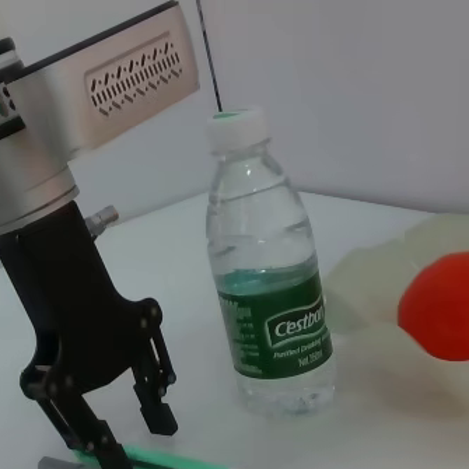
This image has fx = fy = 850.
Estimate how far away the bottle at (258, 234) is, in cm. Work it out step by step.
Physical span: about 17.6 cm
Edge pixels: (235, 112), (292, 413)
Span in pixels = sqrt((292 - 235)^2 + (413 - 112)^2) = 306 px
Distance from the camera = focal length * physical span / span in pixels = 850 * 17.6 / 306 = 48.9 cm
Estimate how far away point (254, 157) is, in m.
0.455
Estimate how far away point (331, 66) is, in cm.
83.6
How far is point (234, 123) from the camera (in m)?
0.445
